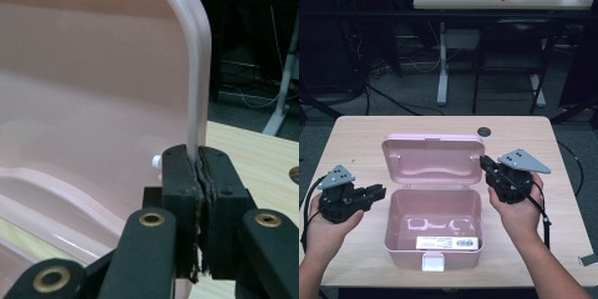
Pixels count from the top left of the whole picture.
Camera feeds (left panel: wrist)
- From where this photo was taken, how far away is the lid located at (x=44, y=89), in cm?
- Around 18.4 centimetres.
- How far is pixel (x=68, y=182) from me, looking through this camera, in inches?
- 8.3 inches from the camera.
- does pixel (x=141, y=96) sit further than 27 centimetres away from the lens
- Nope.
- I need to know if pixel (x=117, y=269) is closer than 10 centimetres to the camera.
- Yep.
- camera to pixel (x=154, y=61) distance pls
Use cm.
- That's 12.8 centimetres.
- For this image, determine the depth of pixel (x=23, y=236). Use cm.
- Roughly 37.4 centimetres from the viewpoint.
